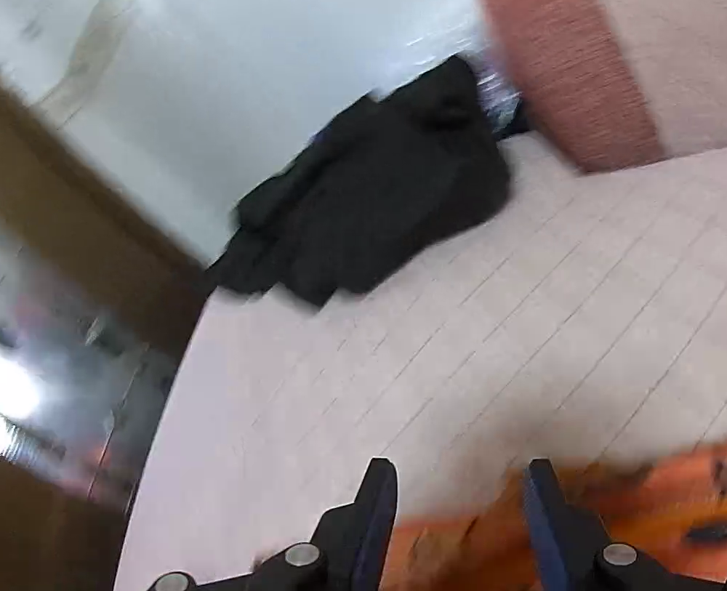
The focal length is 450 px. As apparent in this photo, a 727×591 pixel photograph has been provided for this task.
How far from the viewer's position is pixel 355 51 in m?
0.60

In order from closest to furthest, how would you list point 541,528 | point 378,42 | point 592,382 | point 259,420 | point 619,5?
1. point 541,528
2. point 592,382
3. point 619,5
4. point 259,420
5. point 378,42

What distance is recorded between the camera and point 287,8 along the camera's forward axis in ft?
1.87

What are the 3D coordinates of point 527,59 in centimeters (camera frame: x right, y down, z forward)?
(11.6, -18.8, 29.7)

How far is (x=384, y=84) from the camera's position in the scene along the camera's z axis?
63.4cm

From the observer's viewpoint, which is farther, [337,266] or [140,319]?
[140,319]

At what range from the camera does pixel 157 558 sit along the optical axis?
333 millimetres

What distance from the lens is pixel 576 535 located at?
0.07 m

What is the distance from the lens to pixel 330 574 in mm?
71

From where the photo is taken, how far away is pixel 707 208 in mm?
183

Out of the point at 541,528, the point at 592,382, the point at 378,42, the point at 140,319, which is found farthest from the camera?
the point at 140,319

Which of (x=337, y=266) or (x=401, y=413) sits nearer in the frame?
(x=401, y=413)

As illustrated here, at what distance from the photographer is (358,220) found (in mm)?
311

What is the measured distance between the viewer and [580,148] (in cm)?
28.8

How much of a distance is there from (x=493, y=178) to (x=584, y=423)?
177 mm

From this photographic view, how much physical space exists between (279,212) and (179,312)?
2.085ft

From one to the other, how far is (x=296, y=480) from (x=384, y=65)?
22.69 inches

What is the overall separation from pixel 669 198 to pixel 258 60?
66.4cm

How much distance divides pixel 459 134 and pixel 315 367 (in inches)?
7.44

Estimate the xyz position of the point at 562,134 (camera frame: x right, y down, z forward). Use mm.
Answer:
(145, -129, 305)

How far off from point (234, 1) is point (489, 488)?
733 mm

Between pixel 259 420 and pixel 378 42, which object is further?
pixel 378 42

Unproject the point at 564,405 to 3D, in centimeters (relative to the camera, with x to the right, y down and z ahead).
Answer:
(8.6, 4.7, 17.5)
